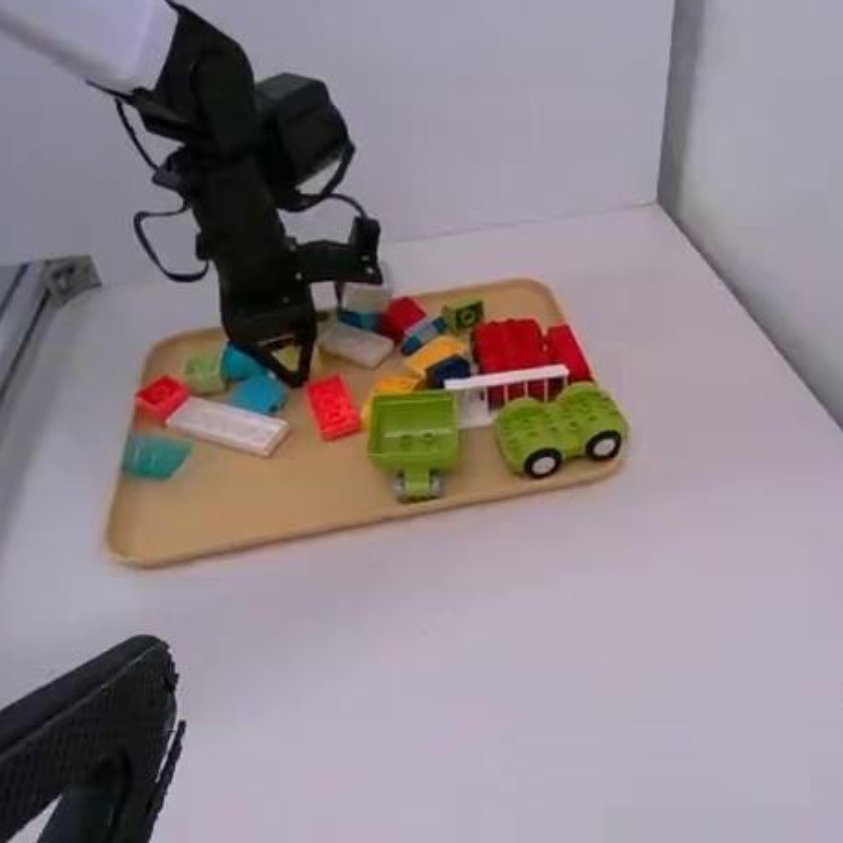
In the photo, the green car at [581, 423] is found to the right of the gripper.
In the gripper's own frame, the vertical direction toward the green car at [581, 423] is down.
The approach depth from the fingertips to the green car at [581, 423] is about 41.2cm.
